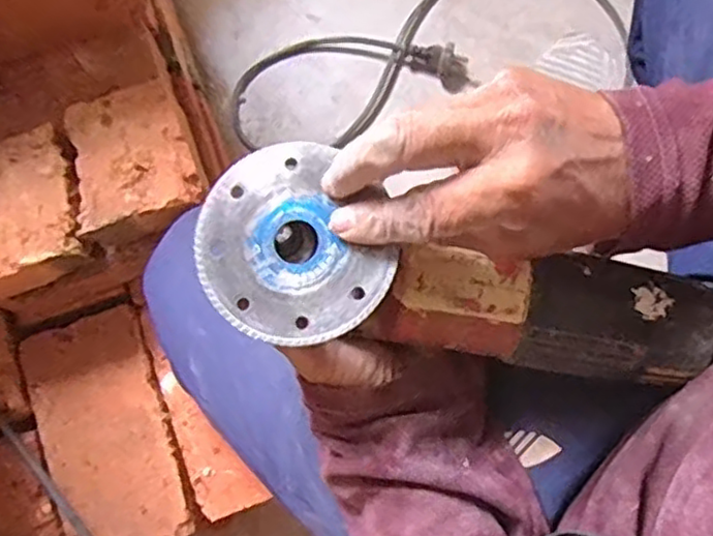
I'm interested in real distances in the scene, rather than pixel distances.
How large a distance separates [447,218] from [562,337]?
107 mm

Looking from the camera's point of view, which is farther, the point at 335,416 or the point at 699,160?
the point at 335,416

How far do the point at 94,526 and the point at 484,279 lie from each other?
16.03 inches

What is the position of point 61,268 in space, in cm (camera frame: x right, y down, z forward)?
(-21.6, 0.1, 52.2)

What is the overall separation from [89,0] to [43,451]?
35.7 cm

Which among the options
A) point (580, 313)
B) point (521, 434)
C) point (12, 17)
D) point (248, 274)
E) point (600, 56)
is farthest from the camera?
point (600, 56)

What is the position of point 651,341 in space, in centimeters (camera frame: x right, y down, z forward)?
(14.7, 3.7, 34.5)

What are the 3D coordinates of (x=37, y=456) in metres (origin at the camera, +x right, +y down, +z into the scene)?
(-0.261, 0.155, 0.577)

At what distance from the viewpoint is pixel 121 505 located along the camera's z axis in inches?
22.49

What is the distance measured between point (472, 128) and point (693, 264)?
0.231 metres

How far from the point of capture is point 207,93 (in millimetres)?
730

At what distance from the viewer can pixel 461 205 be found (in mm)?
274

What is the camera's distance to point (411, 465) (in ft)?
1.121

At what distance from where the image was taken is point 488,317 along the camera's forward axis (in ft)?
1.121

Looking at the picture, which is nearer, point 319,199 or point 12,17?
point 319,199

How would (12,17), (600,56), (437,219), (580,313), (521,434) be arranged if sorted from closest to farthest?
(437,219), (580,313), (521,434), (12,17), (600,56)

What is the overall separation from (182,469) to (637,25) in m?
0.495

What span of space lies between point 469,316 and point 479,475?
0.083 m

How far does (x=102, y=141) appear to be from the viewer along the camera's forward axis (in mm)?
523

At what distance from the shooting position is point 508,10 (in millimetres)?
733

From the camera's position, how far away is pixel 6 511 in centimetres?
57.0

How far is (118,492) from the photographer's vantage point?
57.3cm
